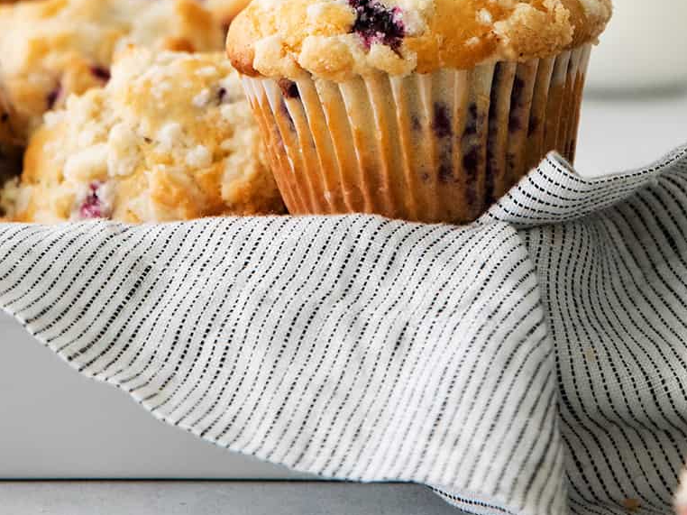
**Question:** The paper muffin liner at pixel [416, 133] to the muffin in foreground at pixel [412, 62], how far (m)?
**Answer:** Somewhere around 0.018 m.

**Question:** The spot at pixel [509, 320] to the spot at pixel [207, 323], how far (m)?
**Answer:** Somewhere around 0.061 m.

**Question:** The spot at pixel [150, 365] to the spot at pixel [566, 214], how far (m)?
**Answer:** Somewhere around 0.091 m.

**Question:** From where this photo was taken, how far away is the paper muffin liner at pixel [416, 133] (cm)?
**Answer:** 69.4 cm from the camera.

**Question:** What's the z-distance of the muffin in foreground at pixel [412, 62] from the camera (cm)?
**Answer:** Around 68.6 cm.

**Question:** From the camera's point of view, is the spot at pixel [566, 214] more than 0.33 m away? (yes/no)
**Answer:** yes

